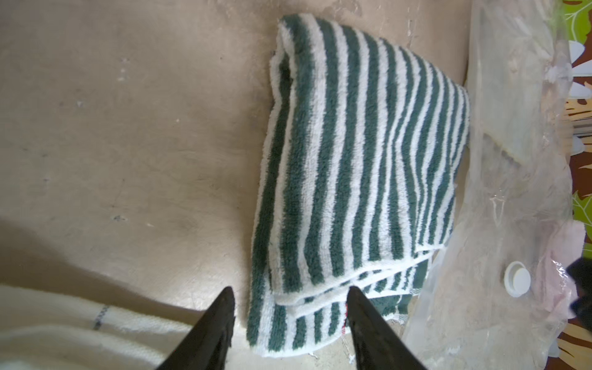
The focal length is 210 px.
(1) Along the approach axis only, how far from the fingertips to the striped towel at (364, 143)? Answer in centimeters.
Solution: Looks like 6.3 cm.
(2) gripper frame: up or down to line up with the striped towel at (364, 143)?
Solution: It's up.
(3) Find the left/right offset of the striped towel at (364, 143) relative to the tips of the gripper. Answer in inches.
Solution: 1.7 in right, more or less.
